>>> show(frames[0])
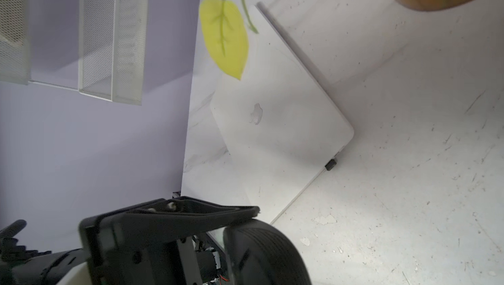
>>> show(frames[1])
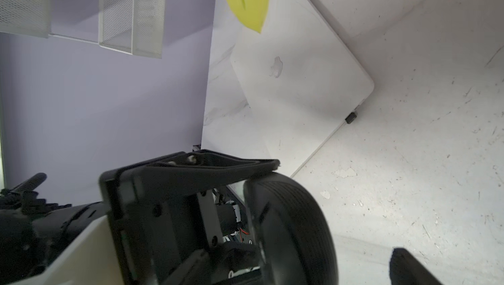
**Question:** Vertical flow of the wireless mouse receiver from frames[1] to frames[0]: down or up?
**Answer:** down

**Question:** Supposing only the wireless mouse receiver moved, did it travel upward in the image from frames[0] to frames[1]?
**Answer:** yes

